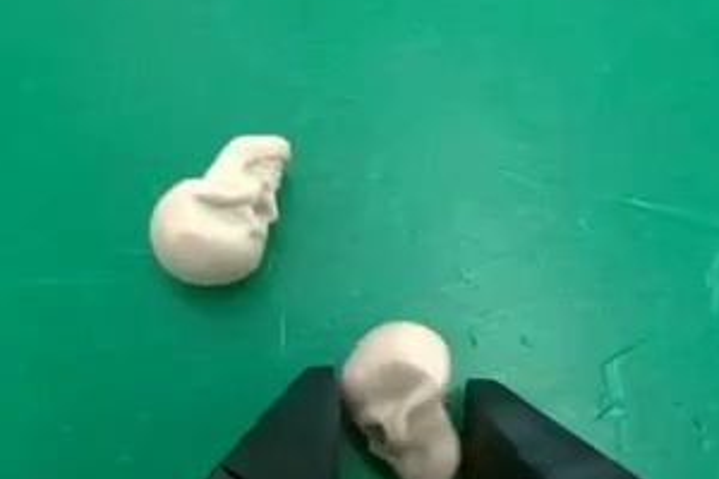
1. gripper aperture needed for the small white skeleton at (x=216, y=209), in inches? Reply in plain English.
The physical width of the small white skeleton at (x=216, y=209) comes out to 0.6 inches.
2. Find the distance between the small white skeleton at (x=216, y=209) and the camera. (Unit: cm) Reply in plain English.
Measured from the camera, the small white skeleton at (x=216, y=209) is 10.9 centimetres away.
